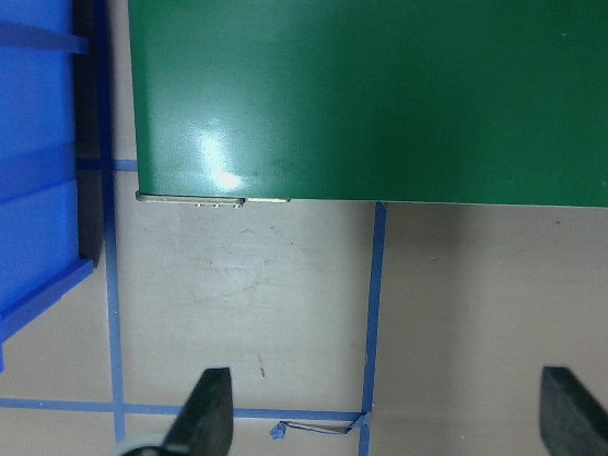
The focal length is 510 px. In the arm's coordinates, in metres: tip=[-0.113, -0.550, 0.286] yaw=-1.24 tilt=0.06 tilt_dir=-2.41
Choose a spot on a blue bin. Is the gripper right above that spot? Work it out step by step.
Blue bin: pixel (41, 265)
Spot straight below the gripper: (359, 203)
Offset right in the image ≈ -0.249 m
Offset up in the image ≈ -0.031 m
Image right, in the arm's axes = (cos(yaw), sin(yaw)) = (cos(-1.24), sin(-1.24)) = (0.325, -0.946)
Image up, in the arm's axes = (-sin(yaw), cos(yaw)) = (0.946, 0.325)
Move = offset right · image right + offset up · image up = -0.249 · (0.325, -0.946) + (-0.031) · (0.946, 0.325) = (-0.110, 0.225) m
New position = tip + move = (-0.113, -0.550) + (-0.110, 0.225) = (-0.223, -0.325) m
Distance to move = √((-0.110)² + 0.225²) = 0.250 m
Lined up (within 0.02 m)? 0.250 ≥ 0.02, so no
